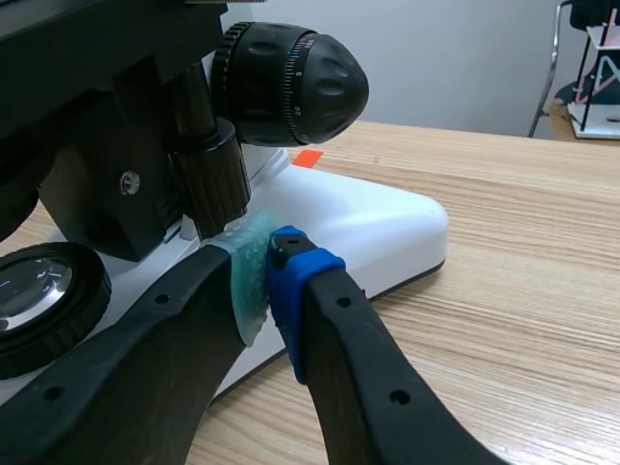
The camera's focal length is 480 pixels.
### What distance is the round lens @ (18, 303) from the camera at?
From where the picture was taken, the round lens @ (18, 303) is about 7 in away.

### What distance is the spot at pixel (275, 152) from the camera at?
From where the picture was taken, the spot at pixel (275, 152) is about 11 in away.

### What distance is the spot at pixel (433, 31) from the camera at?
From where the picture was taken, the spot at pixel (433, 31) is about 46 in away.

